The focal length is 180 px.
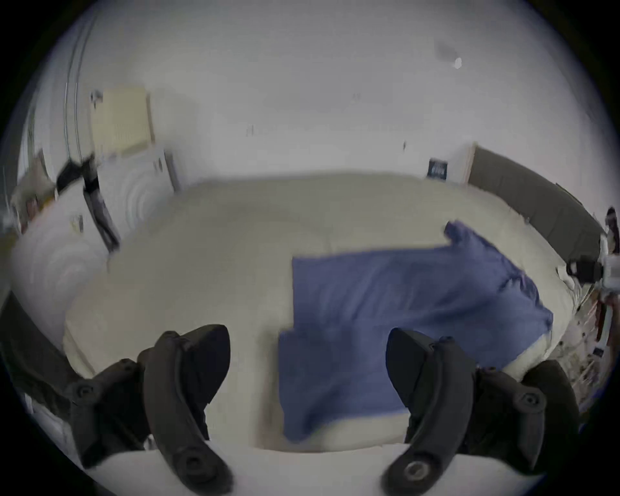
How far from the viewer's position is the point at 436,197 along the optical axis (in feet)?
2.354

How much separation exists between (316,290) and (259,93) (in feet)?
3.697

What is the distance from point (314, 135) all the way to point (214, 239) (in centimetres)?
86.2

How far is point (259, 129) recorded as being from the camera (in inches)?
36.59

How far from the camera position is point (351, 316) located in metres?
0.284

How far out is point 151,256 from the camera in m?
0.423

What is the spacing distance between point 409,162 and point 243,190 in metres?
1.057

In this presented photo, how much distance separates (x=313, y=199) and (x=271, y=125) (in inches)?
25.53

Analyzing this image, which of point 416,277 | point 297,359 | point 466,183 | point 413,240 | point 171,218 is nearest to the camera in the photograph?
point 297,359

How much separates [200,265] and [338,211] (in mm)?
428

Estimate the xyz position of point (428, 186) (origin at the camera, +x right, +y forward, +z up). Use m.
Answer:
(0.670, 0.868, 0.357)

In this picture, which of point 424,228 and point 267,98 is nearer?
point 424,228

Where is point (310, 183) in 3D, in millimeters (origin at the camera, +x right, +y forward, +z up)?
(-1, 841, 310)

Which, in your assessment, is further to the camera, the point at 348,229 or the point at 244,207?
the point at 244,207

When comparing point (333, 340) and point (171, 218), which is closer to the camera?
point (333, 340)

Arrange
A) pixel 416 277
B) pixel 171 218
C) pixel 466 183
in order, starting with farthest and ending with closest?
pixel 466 183 > pixel 171 218 > pixel 416 277

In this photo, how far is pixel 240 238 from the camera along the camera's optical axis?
46.6 centimetres

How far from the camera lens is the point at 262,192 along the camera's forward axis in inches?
29.81

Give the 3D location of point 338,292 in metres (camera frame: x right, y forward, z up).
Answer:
(0.051, 0.323, -0.079)

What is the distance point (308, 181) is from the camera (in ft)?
2.868

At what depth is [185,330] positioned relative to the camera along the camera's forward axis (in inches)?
10.13

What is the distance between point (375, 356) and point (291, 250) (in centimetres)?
28.2

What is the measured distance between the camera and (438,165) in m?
1.028
